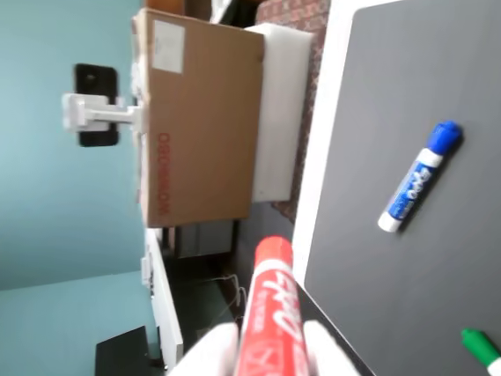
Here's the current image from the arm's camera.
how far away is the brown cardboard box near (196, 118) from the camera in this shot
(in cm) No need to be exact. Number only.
64
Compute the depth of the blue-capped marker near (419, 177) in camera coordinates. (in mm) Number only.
283
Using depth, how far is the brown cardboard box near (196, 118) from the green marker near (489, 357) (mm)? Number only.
589
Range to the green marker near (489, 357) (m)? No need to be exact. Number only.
0.23
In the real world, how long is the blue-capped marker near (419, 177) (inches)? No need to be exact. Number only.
5
